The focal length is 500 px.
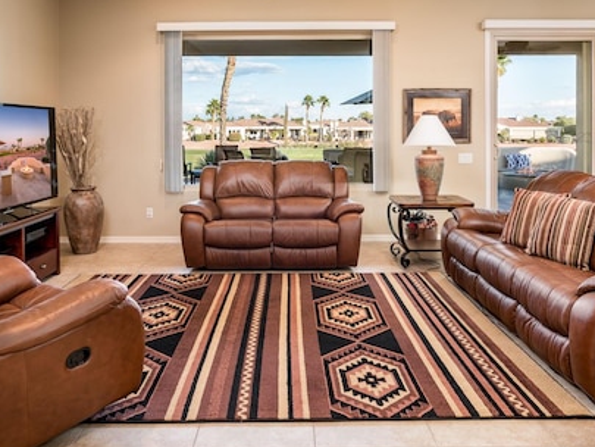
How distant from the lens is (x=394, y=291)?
3977mm

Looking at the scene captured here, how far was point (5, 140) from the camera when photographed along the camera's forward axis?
156 inches

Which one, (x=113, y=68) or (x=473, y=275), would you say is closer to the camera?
(x=473, y=275)

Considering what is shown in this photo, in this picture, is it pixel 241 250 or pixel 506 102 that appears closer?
pixel 241 250

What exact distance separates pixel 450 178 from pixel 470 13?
75.3 inches

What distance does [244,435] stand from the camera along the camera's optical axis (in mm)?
2085

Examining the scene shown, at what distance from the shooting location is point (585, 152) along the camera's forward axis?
5868mm

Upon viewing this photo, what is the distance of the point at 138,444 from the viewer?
2.04 m

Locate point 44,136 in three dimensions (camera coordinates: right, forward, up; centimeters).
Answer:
(-227, 452, 79)

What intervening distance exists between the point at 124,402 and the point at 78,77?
455cm

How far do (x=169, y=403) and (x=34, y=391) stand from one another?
2.20ft

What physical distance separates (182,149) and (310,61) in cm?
191

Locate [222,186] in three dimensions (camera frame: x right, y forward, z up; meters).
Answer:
(-0.76, 5.13, 0.39)

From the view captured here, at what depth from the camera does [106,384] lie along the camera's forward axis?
2.04 metres

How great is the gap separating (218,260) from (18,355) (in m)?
2.86

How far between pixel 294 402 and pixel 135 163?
168 inches

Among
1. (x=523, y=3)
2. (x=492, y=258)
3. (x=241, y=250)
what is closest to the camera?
(x=492, y=258)

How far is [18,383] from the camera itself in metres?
1.73

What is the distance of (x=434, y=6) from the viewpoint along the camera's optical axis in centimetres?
561

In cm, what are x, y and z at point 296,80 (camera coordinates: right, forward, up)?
(-2, 620, 180)

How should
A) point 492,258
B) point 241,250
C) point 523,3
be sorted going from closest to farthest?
1. point 492,258
2. point 241,250
3. point 523,3

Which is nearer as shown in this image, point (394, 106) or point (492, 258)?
point (492, 258)

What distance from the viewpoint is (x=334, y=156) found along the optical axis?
6243 mm
